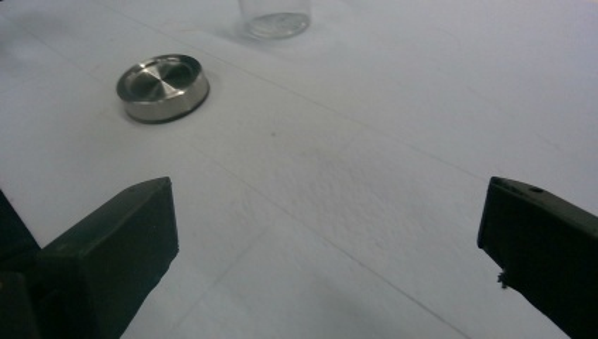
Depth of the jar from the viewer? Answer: 329mm
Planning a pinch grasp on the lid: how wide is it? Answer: 67mm
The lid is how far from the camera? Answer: 252mm
